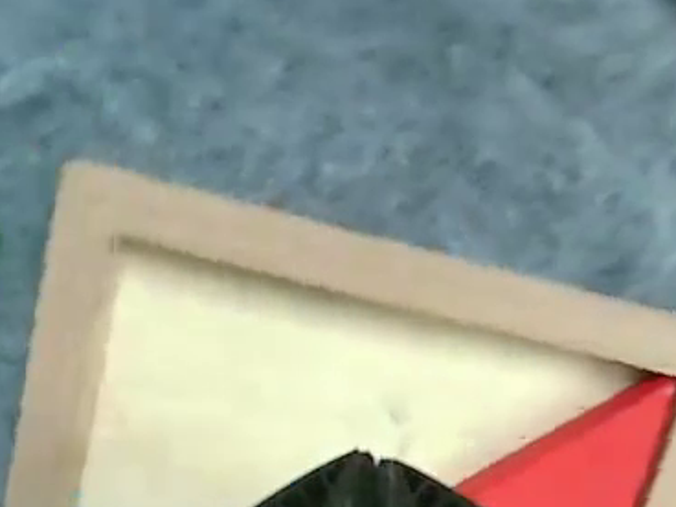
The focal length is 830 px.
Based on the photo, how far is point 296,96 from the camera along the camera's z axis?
0.477ft

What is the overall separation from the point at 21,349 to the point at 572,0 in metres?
0.115

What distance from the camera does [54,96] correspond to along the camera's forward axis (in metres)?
0.149

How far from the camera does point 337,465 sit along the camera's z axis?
0.114 metres

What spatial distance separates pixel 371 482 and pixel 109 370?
0.199 feet

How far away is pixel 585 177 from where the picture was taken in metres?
0.143

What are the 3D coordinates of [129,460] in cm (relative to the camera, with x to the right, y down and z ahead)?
(-3.8, 3.8, 15.6)

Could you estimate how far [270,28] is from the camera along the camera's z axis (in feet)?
0.472

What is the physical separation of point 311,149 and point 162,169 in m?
0.026

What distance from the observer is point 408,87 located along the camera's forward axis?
0.143 meters

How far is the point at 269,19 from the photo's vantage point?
0.144 m

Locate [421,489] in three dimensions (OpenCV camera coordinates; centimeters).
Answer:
(1.1, 3.2, 11.0)

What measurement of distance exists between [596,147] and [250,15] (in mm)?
62

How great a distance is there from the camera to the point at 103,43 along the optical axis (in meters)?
0.147
